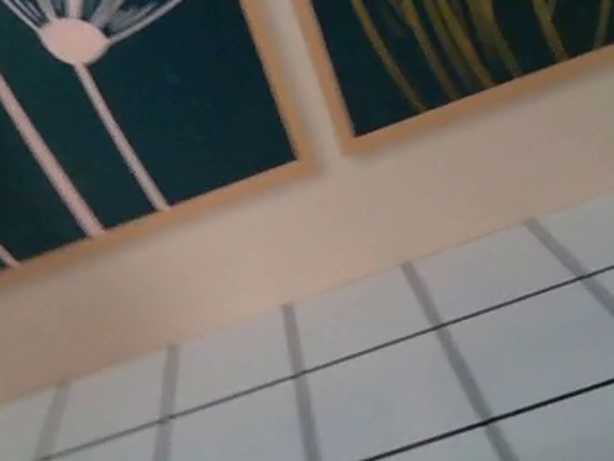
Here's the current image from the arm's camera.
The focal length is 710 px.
Q1. For this image, is the camera closer to the spot at (481,133) or not, when compared with the spot at (450,358)?
A1. no

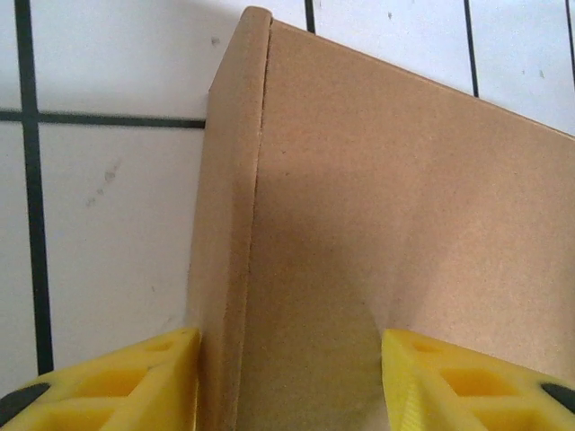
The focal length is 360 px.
Q2. For this image, is the camera closer to the spot at (296,331) or not, when compared with the spot at (187,79)?
A2. yes

